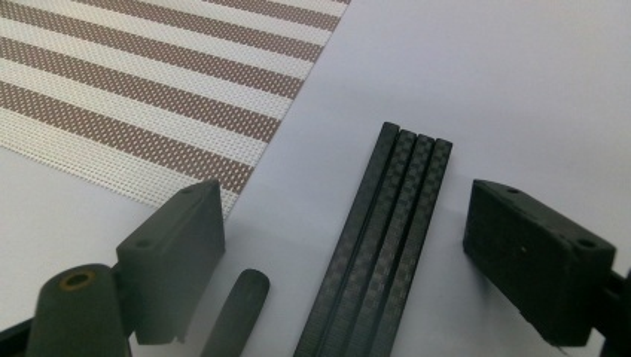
Prompt: For this photo, is point (505, 42) or point (329, 274) closer to the camera?
Response: point (329, 274)

Prompt: Checking: how far is the spoon handle at (238, 313) from my camera right now in cm?
Response: roughly 8.9cm

Prompt: Camera distance of the chopsticks at (387, 246) in cm?
Response: roughly 9.6cm

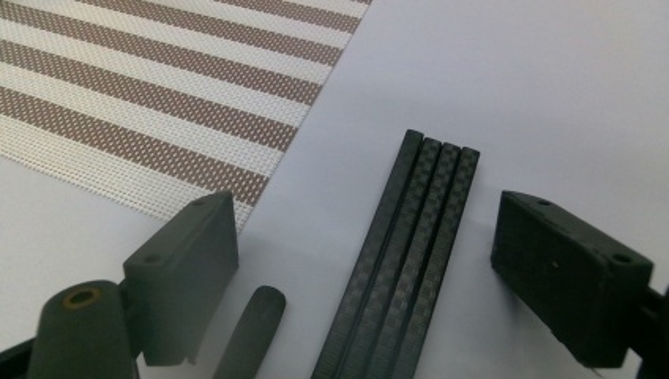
Prompt: For this photo, is the black chopsticks at (411, 253) or point (308, 123) closer to the camera?
Response: the black chopsticks at (411, 253)

Prompt: Checking: how far is point (512, 213) from my camera right now in cm?
Response: roughly 8.0cm

Prompt: Camera distance of point (639, 250) in cm?
Response: roughly 10.2cm

